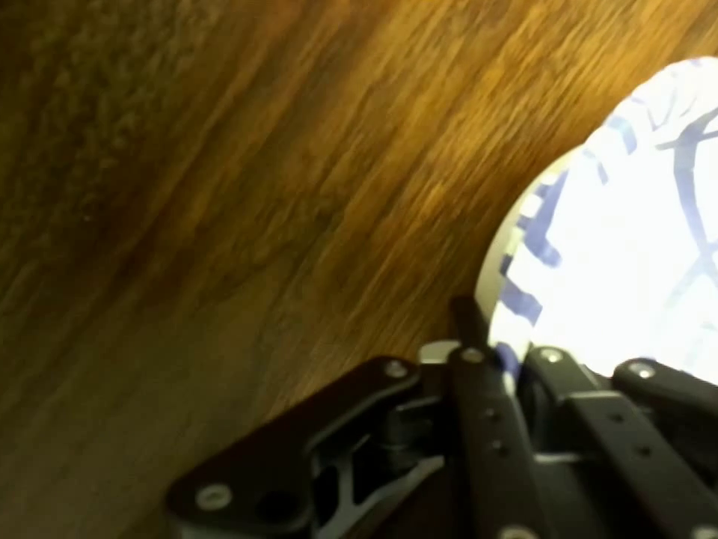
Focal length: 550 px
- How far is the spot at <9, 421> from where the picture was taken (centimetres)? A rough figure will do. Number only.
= 13
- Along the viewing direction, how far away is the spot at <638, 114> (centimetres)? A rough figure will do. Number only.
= 14
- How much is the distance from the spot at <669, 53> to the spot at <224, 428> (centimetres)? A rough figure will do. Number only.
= 19
